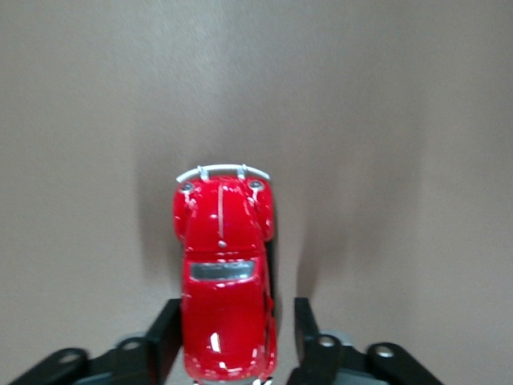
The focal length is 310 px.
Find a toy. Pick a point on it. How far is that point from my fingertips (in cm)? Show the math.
Where the fingertips would meet: pixel (239, 313), depth ≈ 16.4 cm
Toy: pixel (224, 272), depth ≈ 12.9 cm
Forward = object depth - fingertip depth = 12.9 - 16.4 = -3.5 cm
Right of the fingertips ≈ -0.4 cm
Down from the fingertips ≈ -3.1 cm
Total distance = √(forward² + right² + down²) = √((-3.5)² + (-0.4)² + (-3.1)²) = 4.7 cm
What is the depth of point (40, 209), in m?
0.153
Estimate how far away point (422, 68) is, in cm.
15.2
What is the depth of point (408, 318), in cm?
16.5
